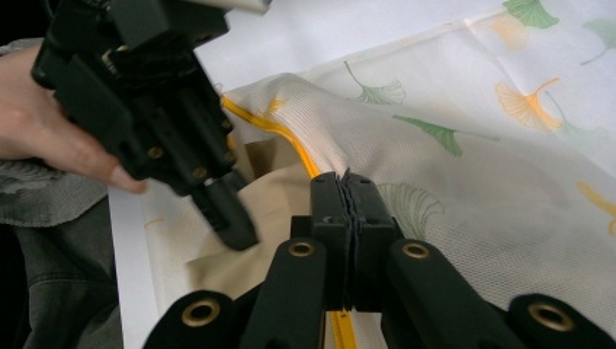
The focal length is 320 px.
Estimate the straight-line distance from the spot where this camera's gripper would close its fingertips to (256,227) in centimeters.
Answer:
8.2

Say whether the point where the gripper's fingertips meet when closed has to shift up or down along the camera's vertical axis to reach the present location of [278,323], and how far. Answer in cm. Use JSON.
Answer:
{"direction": "down", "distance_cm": 1.8}

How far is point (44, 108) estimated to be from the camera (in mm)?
165

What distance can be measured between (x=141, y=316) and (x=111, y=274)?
0.602 ft

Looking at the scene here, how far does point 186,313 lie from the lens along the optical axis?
0.056 metres

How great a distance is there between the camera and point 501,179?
0.745 feet

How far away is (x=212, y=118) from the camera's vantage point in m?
0.189

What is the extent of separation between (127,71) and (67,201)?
1.037ft

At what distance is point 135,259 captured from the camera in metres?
0.240

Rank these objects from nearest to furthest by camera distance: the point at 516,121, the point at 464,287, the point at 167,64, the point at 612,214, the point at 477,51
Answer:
the point at 464,287 < the point at 167,64 < the point at 612,214 < the point at 516,121 < the point at 477,51

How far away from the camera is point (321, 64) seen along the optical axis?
30.0 cm

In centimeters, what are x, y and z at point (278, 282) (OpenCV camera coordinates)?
(-0.6, 2.1, 6.1)

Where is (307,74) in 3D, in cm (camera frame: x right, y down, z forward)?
(0.0, -9.3, 29.6)

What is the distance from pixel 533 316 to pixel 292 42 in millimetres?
310

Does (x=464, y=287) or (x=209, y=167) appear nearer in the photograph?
(x=464, y=287)

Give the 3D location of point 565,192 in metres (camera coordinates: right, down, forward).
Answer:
(0.181, 0.013, 0.219)

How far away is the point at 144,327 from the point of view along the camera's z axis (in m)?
0.218

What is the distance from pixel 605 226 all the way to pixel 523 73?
137mm

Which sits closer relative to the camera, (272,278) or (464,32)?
(272,278)

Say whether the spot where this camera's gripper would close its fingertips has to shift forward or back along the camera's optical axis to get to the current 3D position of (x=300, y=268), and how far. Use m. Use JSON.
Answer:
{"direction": "back", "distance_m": 0.047}

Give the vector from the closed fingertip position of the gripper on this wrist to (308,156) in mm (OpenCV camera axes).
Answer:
(-8, -16, 62)

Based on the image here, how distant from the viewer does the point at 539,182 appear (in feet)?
0.737

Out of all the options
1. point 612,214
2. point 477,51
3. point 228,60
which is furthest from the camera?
point 228,60

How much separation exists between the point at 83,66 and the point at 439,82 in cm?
25.7

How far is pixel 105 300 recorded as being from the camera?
0.354 meters

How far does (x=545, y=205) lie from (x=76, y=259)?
45.1 cm

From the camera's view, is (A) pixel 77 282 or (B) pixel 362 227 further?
(A) pixel 77 282
